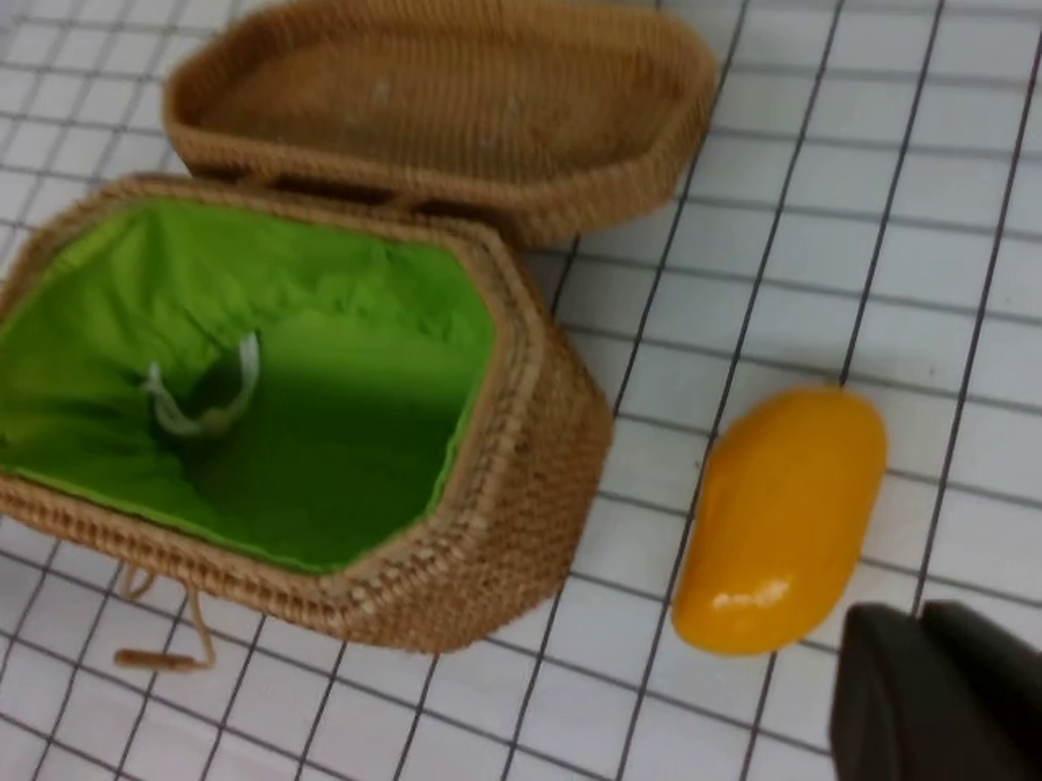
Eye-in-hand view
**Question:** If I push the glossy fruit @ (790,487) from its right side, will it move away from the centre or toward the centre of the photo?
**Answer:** Toward the centre.

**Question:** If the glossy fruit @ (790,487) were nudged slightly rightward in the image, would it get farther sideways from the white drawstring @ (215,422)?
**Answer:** Yes.

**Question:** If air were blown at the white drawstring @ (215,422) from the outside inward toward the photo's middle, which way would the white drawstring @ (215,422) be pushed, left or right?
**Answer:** Right.

